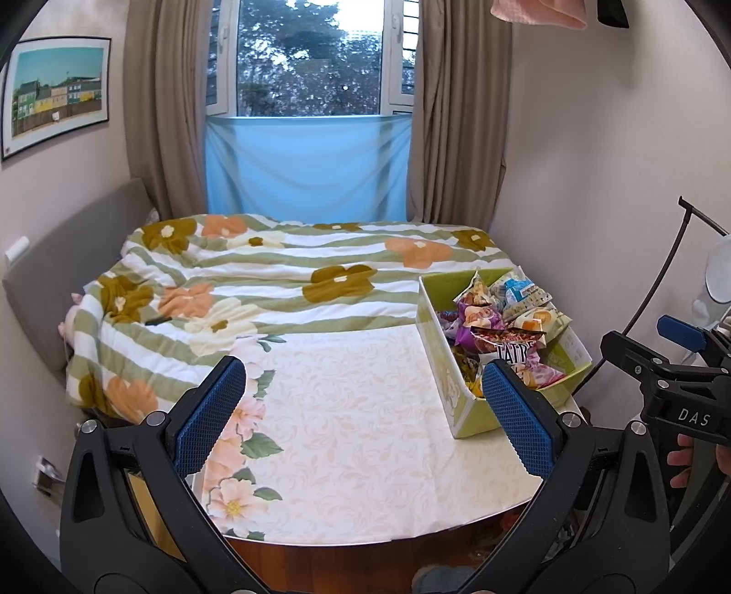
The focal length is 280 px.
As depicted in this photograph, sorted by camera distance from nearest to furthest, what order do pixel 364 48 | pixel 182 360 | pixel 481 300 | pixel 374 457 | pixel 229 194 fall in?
pixel 374 457, pixel 481 300, pixel 182 360, pixel 364 48, pixel 229 194

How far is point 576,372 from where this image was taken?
0.34m

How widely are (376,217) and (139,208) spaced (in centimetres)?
149.6

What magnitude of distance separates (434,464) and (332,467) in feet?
0.51

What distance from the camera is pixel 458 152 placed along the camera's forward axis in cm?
147.8

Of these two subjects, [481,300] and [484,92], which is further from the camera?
[484,92]

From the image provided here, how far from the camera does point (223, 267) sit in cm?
109.4

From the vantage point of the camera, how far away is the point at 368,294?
99.8 centimetres

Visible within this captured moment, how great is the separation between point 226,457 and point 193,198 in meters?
1.51

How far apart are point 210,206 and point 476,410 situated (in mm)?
1832

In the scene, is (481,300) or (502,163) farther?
(502,163)

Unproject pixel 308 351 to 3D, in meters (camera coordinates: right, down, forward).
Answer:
(-0.118, 0.147, 0.556)

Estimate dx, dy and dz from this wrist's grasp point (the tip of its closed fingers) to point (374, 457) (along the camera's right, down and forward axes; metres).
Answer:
(0.013, 0.240, 0.242)

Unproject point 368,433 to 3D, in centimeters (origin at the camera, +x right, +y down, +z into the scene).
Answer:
(0.3, 24.9, 40.9)

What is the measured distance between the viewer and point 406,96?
4.547 feet

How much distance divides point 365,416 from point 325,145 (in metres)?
1.50

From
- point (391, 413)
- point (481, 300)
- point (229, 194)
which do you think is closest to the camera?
point (391, 413)

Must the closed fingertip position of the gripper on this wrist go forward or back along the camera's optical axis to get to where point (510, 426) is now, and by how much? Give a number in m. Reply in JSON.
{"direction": "back", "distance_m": 0.045}

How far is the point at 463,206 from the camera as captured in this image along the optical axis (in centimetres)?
167.6

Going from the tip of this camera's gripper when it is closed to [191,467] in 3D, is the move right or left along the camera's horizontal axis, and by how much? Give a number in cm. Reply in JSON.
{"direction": "left", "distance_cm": 5.6}

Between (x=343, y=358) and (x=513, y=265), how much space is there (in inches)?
38.66

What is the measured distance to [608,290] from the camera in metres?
0.77

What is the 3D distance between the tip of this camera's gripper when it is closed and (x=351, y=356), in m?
0.44

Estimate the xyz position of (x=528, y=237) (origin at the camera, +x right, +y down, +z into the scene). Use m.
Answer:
(0.840, -0.218, 1.272)

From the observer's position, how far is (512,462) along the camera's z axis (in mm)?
344

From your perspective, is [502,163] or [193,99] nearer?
[193,99]

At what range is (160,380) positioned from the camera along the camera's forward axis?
25.15 inches
